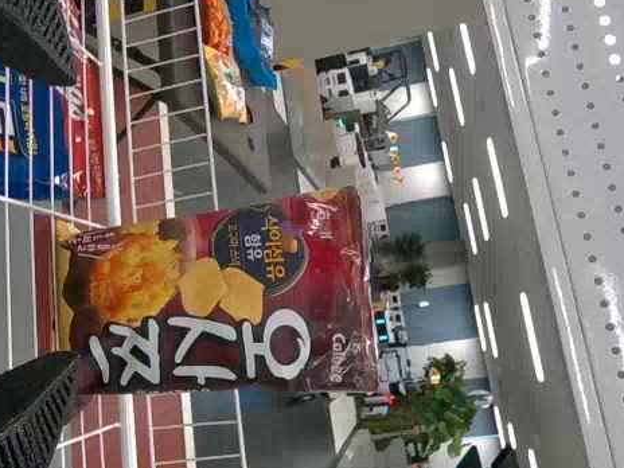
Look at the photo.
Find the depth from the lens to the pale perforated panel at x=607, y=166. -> Seen from the camera, the pale perforated panel at x=607, y=166 lies at a depth of 38.9 cm.
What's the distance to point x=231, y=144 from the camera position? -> Along the camera's viewing axis, point x=231, y=144 is 149.3 cm out.
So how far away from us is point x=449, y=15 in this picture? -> Point x=449, y=15 sits 226.2 cm from the camera.
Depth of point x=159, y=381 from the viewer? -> Measured from the camera, point x=159, y=381 is 37.0 cm away.
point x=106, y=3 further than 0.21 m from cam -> yes
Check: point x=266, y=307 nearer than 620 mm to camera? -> yes
